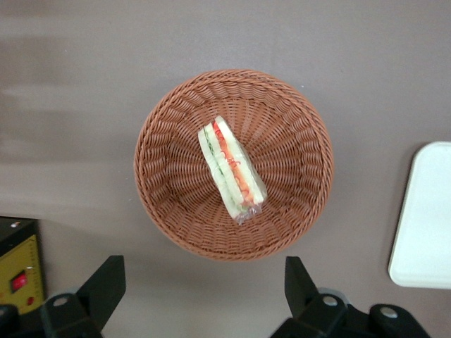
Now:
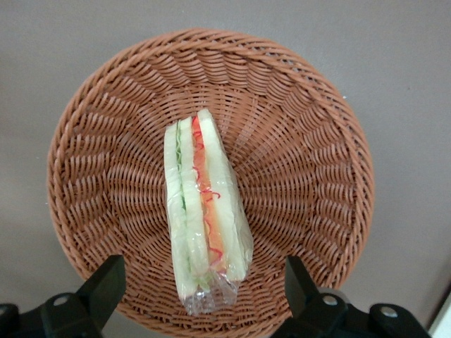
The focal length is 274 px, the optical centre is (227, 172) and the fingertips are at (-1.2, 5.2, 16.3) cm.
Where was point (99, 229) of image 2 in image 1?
[169, 206]
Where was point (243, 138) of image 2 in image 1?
[245, 127]
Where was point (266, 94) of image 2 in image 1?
[252, 97]
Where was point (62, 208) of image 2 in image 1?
[147, 195]
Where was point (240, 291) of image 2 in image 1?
[266, 225]
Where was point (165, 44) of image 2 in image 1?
[189, 85]
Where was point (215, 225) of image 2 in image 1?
[241, 178]
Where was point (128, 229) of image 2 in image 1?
[186, 203]
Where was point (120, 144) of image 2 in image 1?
[170, 150]
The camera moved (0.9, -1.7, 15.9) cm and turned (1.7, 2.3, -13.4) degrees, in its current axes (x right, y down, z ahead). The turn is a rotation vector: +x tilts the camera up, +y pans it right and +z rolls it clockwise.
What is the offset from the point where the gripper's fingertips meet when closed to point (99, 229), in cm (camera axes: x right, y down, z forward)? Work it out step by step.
In image 1: (169, 206)
Lens distortion: small
Without the rotation = (169, 206) rotated by (-1.7, -2.3, 13.4) degrees = (150, 199)
Disparity in x = 150 - 99 = 51 px
Pixels from centre = 150 - 227 = -77 px
Depth = (focal length · move right - pixels from centre · move ahead) / disparity = (274 · 0.9 - (-77) · 15.9) / 51 = (246.6 - (-1224.3)) / 51 = 1470.9 / 51 = 28.8 cm
Right of the camera ≈ -13.6 cm
Down from the camera ≈ 6.1 cm
From the fingertips = (right, down, depth) - fingertips = (-13.6, 6.1, 28.8) - (-1.2, 5.2, 16.3) = (-12.4, 0.9, 12.5) cm
Would closing now pinch that exact spot? no
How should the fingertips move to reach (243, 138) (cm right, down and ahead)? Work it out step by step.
In image 1: (245, 127)
Lens distortion: small
Without the rotation = (245, 127) rotated by (-1.7, -2.3, 13.4) degrees = (243, 139)
Disparity in y = 139 - 138 = 1 px, too small to triangulate
Depth by eye ≈ 26.8 cm
Right of the camera = (x - centre x) · depth / focal length = (243 - 227) · 26.8 / 274 = 1.6 cm
Down from the camera = (y - centre y) · depth / focal length = (138 - 172) · 26.8 / 274 = -3.3 cm
From the fingertips = (right, down, depth) - fingertips = (1.6, -3.3, 26.8) - (-1.2, 5.2, 16.3) = (2.8, -8.5, 10.5) cm
Would closing now pinch that exact spot? no
